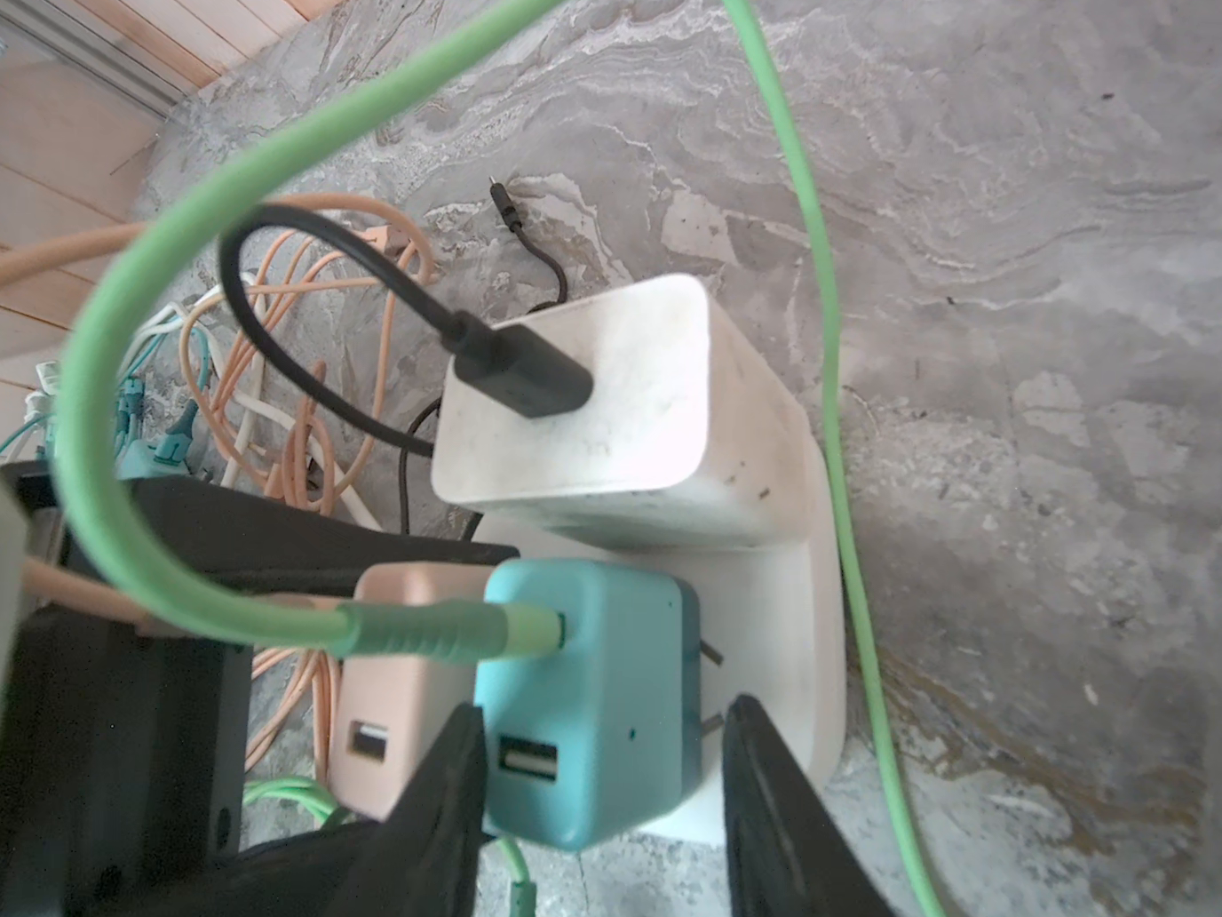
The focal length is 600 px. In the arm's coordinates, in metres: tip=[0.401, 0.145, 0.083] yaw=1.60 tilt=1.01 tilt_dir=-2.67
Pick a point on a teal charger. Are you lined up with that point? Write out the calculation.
Teal charger: at (593, 726)
Spot straight below the gripper: (584, 734)
Error right in the image ~ 0.005 m
Error up in the image ~ 0.001 m
Image right, in the arm's axes = (cos(yaw), sin(yaw)) = (cos(1.60), sin(1.60)) = (-0.029, 1.000)
Image up, in the arm's axes = (-sin(yaw), cos(yaw)) = (-1.000, -0.029)
Move = error right * image right + error up * image up = 0.005 * (-0.029, 1.000) + 0.001 * (-1.000, -0.029) = (-0.001, 0.005) m
Target = tip + move = (0.401, 0.145) + (-0.001, 0.005) = (0.400, 0.150) m
Length of the move = sqrt((-0.001)**2 + 0.005**2) = 0.005 m
Lined up (within 0.02 m)? 0.005 < 0.02, so yes
